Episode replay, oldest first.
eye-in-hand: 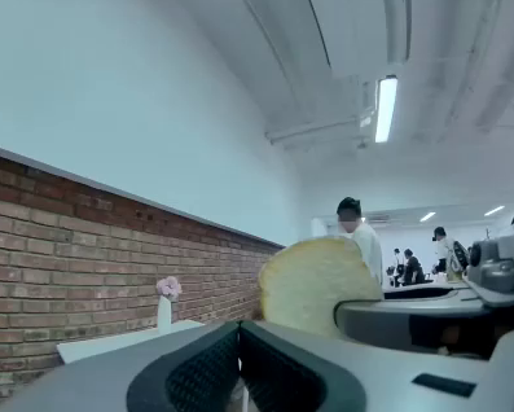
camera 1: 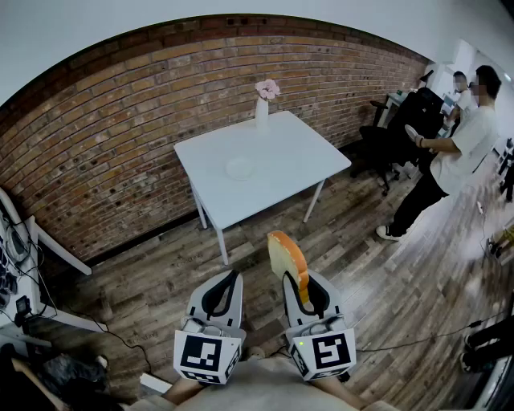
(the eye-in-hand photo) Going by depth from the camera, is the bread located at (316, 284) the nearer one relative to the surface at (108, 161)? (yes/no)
Yes.
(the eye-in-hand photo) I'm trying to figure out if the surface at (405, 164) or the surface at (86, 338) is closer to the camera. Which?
The surface at (86, 338) is closer.
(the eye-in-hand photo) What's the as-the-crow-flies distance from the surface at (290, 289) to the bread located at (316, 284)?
About 24 mm apart.
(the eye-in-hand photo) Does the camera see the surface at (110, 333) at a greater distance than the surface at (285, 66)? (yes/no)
No.
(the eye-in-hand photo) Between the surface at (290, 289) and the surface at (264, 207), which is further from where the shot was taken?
The surface at (264, 207) is the farther one.
